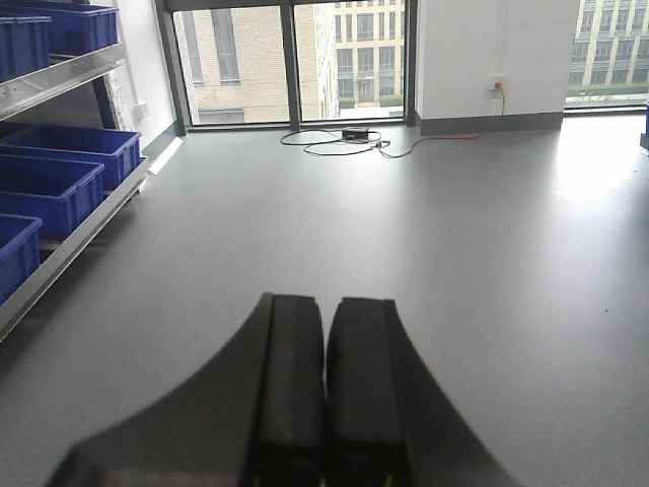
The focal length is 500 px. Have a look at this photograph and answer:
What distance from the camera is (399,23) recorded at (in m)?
3.294

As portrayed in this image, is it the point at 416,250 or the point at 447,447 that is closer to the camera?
the point at 447,447

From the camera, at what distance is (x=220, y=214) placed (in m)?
2.340

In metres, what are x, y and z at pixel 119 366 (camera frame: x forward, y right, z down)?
(1.439, -0.577, 0.418)

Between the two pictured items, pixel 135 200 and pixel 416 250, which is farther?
pixel 135 200

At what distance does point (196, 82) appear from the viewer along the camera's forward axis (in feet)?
11.695

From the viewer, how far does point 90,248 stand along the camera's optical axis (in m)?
2.110

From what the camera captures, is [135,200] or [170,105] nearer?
[135,200]

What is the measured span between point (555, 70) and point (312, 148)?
1530mm

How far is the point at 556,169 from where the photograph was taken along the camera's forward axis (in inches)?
101.44

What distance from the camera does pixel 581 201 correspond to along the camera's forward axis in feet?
7.338

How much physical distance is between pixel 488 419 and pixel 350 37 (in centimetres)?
274.2

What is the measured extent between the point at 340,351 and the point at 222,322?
5.100ft

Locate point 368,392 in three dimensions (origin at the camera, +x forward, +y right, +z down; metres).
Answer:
(0.094, 0.009, 0.032)

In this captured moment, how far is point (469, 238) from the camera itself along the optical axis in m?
1.995

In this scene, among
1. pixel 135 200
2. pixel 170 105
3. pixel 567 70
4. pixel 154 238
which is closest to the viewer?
pixel 154 238

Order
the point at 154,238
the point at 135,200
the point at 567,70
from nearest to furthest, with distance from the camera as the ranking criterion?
the point at 154,238, the point at 135,200, the point at 567,70

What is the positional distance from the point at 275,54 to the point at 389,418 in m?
3.565

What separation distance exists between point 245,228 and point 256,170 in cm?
72.7

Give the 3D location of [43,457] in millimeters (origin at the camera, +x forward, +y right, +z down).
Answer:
(1172, -650, 553)

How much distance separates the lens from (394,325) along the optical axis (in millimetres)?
119

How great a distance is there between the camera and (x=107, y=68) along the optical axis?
2.199 meters

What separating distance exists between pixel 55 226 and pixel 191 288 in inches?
19.19
